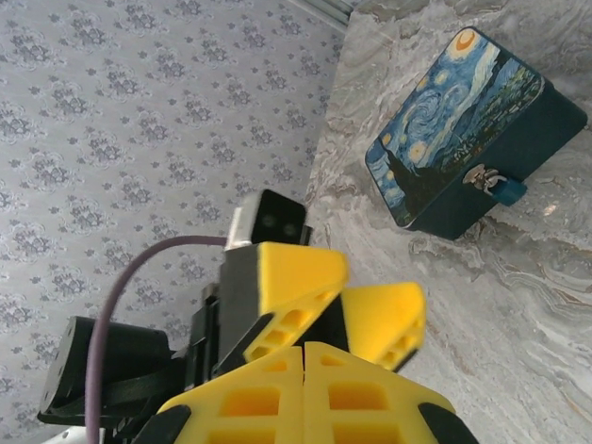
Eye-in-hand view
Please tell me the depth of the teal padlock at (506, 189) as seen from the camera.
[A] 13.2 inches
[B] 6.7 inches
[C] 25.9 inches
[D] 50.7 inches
[A] 13.2 inches
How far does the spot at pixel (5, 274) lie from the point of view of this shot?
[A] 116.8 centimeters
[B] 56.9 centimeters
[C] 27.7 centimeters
[B] 56.9 centimeters
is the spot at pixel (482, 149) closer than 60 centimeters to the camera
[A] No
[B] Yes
[B] Yes
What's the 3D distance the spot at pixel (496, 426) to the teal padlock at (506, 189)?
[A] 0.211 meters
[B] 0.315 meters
[A] 0.211 meters
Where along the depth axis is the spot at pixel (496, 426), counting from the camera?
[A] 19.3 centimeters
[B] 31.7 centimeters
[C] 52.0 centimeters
[B] 31.7 centimeters
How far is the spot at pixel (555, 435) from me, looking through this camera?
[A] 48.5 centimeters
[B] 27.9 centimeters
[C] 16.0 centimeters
[B] 27.9 centimeters
